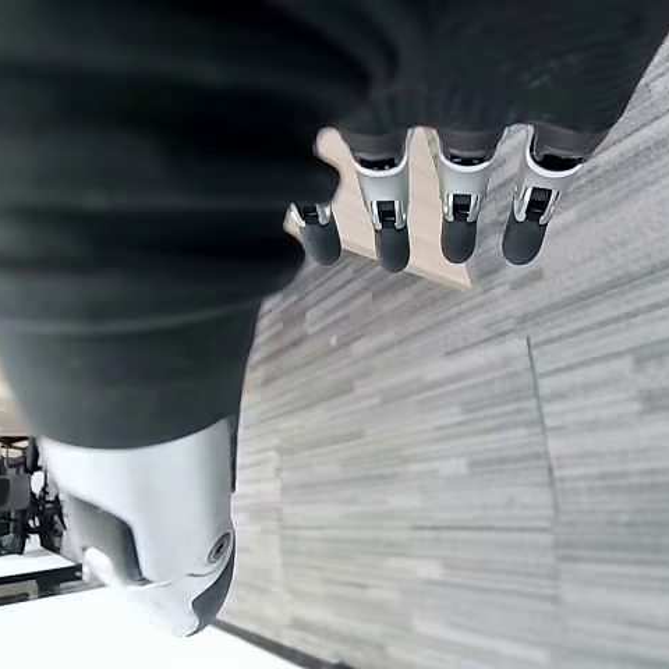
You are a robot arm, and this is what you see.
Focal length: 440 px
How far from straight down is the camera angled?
Approximately 55 degrees.
